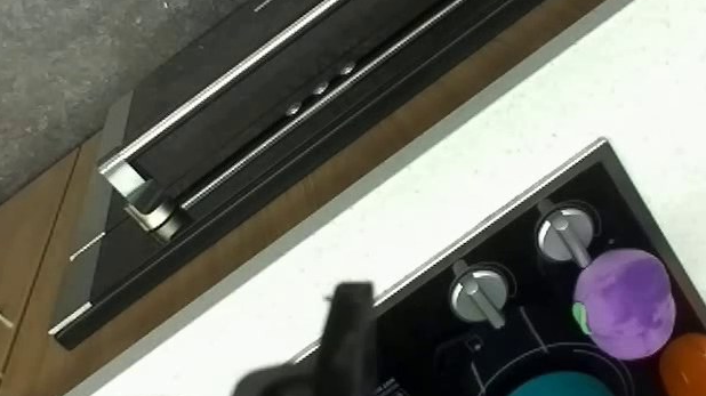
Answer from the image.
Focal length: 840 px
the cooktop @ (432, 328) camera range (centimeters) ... 59.3
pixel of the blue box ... not in frame
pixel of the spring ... not visible
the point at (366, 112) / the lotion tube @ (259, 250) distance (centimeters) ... not visible
